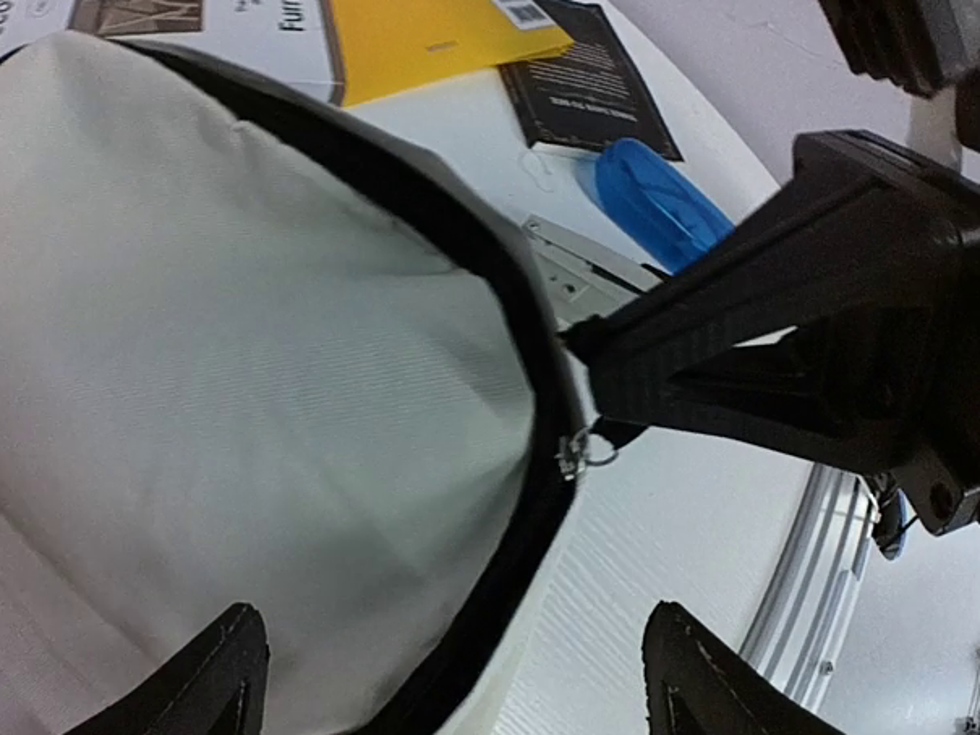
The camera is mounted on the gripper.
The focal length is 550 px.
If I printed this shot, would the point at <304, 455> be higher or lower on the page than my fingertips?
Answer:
Higher.
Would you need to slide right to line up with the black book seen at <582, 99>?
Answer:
Yes.
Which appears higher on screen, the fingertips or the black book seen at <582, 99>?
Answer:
The black book seen at <582, 99>.
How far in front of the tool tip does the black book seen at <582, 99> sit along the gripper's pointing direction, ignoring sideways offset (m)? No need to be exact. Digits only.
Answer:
0.38
